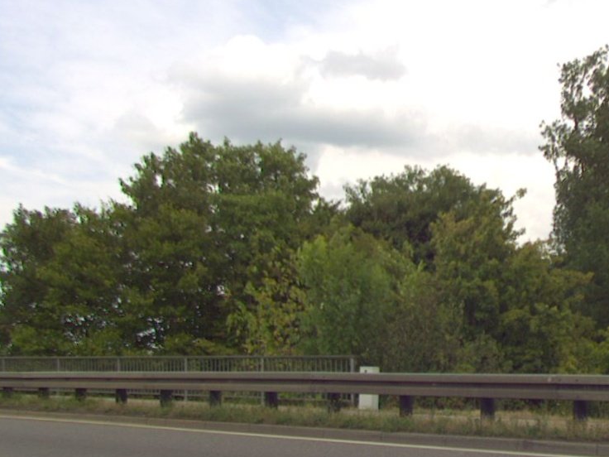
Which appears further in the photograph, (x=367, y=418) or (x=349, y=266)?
(x=349, y=266)

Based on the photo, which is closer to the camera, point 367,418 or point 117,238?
point 367,418

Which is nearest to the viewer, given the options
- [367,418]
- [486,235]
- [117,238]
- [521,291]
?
[367,418]

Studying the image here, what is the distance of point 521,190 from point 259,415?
10.6m

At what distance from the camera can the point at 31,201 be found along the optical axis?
2814 cm

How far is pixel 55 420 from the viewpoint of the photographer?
1310cm

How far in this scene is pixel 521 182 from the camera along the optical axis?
66.1 feet

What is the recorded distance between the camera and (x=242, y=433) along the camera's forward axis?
34.7 ft

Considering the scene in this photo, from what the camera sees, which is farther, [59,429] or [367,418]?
[59,429]

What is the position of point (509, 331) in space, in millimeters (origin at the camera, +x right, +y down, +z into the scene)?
(4913, 2364, 19283)

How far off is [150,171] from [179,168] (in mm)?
1008

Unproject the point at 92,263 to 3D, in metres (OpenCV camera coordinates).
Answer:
(-5.99, 1.04, 24.88)

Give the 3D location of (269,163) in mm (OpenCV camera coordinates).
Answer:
(-1224, -2352, 32428)

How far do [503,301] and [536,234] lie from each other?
193cm

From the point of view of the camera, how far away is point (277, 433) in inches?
424

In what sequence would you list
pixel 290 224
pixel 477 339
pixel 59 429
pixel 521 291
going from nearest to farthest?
1. pixel 59 429
2. pixel 477 339
3. pixel 521 291
4. pixel 290 224

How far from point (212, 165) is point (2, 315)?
8.50 m

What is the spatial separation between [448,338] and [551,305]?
10.5 ft

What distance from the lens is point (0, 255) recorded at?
27.5 meters

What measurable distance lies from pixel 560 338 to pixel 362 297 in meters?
4.96

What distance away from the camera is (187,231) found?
1008 inches

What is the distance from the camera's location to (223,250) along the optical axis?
26.4 meters

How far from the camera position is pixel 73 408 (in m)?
15.1
